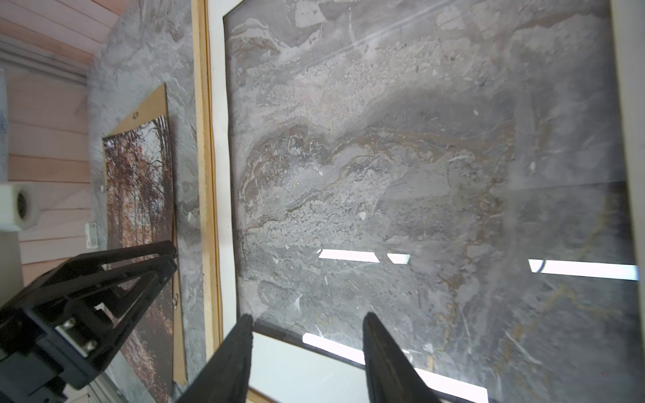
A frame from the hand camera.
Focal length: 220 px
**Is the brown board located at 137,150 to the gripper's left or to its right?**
left

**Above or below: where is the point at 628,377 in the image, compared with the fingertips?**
below

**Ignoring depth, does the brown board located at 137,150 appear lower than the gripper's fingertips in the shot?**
no

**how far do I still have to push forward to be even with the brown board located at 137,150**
31.5 centimeters

